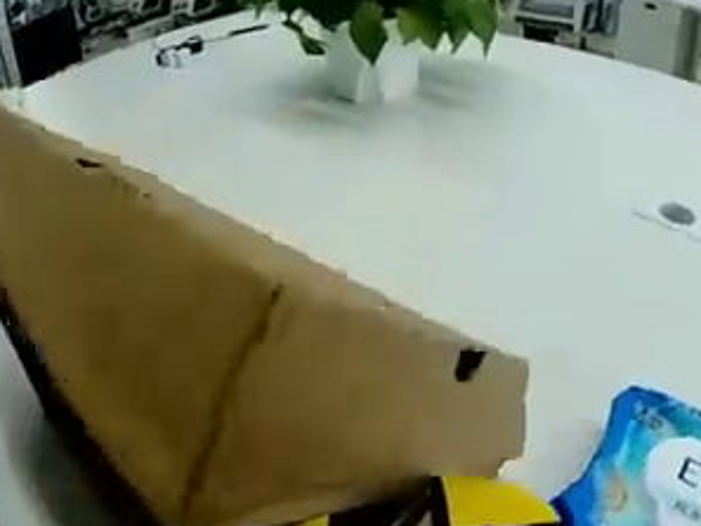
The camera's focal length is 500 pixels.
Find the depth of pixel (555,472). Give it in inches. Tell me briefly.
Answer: The distance between the lens and pixel (555,472) is 9.2 inches.
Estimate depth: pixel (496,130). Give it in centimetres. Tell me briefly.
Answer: From the viewpoint of this photo, pixel (496,130) is 58.6 centimetres away.
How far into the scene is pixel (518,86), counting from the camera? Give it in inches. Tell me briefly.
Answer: From the lens, pixel (518,86) is about 28.7 inches away.
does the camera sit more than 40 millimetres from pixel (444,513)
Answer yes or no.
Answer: yes
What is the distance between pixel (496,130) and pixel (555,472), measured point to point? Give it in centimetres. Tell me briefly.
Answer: The actual distance between pixel (496,130) and pixel (555,472) is close to 45.5 centimetres.
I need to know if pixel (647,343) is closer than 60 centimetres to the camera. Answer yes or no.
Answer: yes
